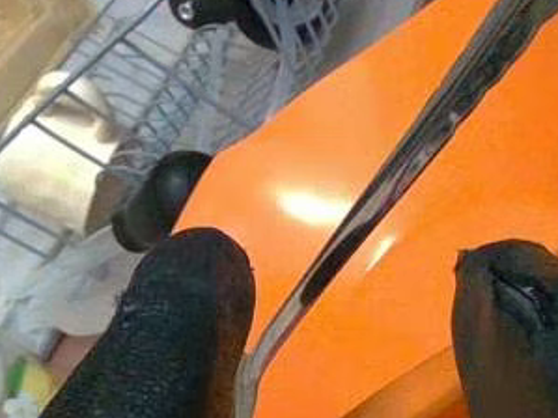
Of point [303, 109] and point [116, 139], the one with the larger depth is point [116, 139].
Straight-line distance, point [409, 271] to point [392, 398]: 13.9 cm.
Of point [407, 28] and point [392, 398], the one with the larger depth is point [407, 28].
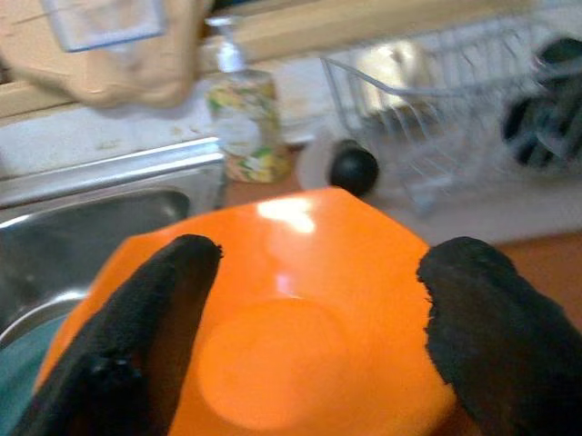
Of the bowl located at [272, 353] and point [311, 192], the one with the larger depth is point [311, 192].
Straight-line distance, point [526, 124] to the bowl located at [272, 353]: 27.9 cm.
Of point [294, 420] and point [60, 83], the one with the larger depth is point [60, 83].
